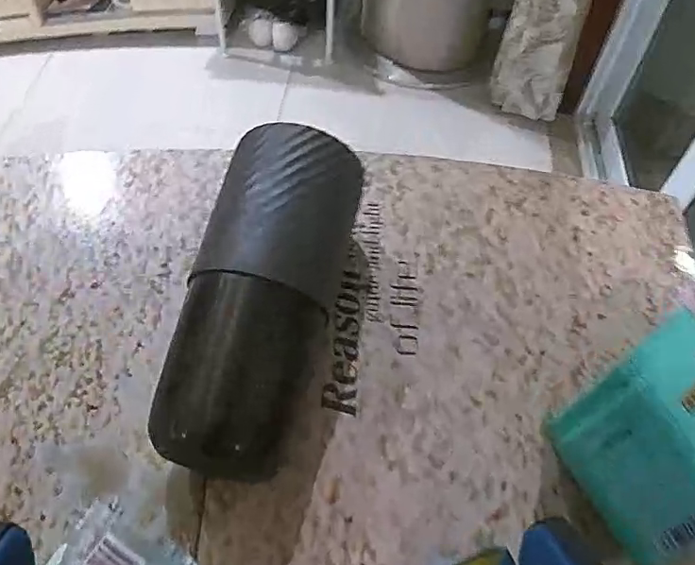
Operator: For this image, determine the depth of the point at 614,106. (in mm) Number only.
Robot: 1395
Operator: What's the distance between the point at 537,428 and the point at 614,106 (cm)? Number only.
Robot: 138.7
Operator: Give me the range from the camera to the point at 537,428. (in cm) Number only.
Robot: 28.5
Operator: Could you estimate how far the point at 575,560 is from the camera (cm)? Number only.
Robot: 9.2
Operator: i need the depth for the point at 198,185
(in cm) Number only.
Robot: 35.1
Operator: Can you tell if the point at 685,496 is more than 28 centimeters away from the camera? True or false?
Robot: False
